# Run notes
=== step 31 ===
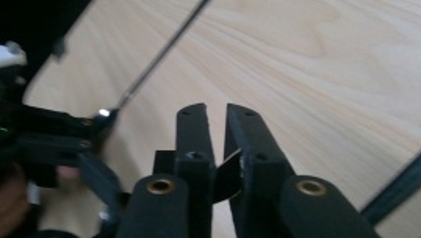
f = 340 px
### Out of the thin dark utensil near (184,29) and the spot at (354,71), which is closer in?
The spot at (354,71).

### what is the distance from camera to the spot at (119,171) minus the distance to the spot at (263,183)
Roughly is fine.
17 cm.

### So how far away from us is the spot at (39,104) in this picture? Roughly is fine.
40 cm.

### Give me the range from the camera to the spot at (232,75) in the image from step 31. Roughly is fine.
21 cm.

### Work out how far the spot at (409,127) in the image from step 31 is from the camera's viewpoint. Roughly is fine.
14 cm.

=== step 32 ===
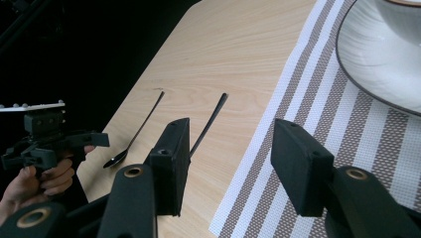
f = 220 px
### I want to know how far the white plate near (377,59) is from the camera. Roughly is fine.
17 cm.

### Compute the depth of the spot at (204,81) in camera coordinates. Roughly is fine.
36 cm.

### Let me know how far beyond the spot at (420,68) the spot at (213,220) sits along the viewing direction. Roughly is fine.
5 cm.

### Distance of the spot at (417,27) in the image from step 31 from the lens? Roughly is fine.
15 cm.

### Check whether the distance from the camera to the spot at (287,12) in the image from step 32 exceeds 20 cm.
Yes.

